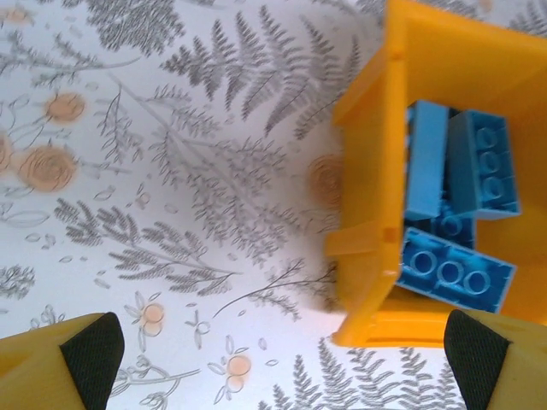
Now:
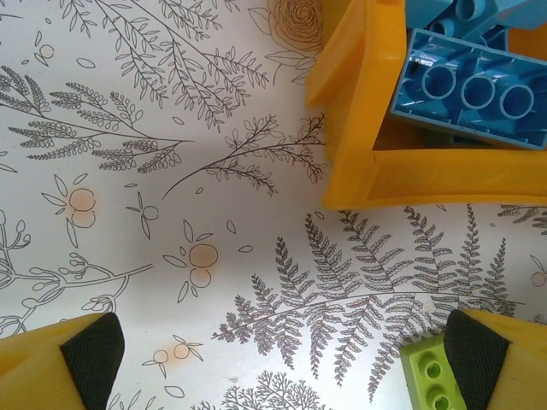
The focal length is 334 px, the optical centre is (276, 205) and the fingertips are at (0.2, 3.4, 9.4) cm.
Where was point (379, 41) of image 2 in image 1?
[385, 263]
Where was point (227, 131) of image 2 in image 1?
[267, 267]
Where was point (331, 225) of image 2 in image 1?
[338, 348]
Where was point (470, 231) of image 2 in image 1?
[446, 361]
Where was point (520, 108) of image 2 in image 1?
[479, 287]
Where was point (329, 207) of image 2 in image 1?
[341, 345]
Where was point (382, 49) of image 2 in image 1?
[386, 268]
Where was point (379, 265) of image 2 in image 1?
[373, 384]
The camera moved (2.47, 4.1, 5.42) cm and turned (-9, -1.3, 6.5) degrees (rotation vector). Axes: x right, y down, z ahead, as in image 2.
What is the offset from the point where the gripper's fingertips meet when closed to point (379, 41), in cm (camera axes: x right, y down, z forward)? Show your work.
Same point in image 1: (385, 263)
Lens distortion: small
With the camera's turn undone = (385, 263) rotated by (9, 1.3, -6.5) degrees = (395, 197)
Shift in y = 197 - 41 = 156 px
Pixels from centre = 197 - 205 = -8 px
Depth = (focal length × move down - pixels from centre × move ahead) / shift = (334 × 4.1 - (-8) × 5.42) / 156 = (1369.4 - (-43.36)) / 156 = 1412.76 / 156 = 9.1 cm
Right of the camera = (x - centre x) × depth / focal length = (379 - 276) × 9.1 / 334 = 2.8 cm
Down from the camera = (y - centre y) × depth / focal length = (41 - 205) × 9.1 / 334 = -4.5 cm
From the fingertips = (right, down, depth) - fingertips = (2.8, -4.5, 9.1) - (0.2, 3.4, 9.4) = (2.6, -7.9, -0.3) cm
Would closing now pinch that exact spot? no
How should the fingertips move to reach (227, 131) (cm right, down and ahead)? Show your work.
Same point in image 1: (267, 267)
Lens distortion: small
With the camera's turn undone = (267, 267) rotated by (9, 1.3, -6.5) degrees = (279, 214)
Shift in y = 214 - 131 = 83 px
Pixels from centre = 214 - 205 = 9 px
Depth = (focal length × move down - pixels from centre × move ahead) / shift = (334 × 4.1 - 9 × 5.42) / 83 = (1369.4 - 48.78) / 83 = 1320.62 / 83 = 15.9 cm
Right of the camera = (x - centre x) × depth / focal length = (227 - 276) × 15.9 / 334 = -2.3 cm
Down from the camera = (y - centre y) × depth / focal length = (131 - 205) × 15.9 / 334 = -3.5 cm
From the fingertips = (right, down, depth) - fingertips = (-2.3, -3.5, 15.9) - (0.2, 3.4, 9.4) = (-2.5, -6.9, 6.5) cm
Would closing now pinch that exact spot? no
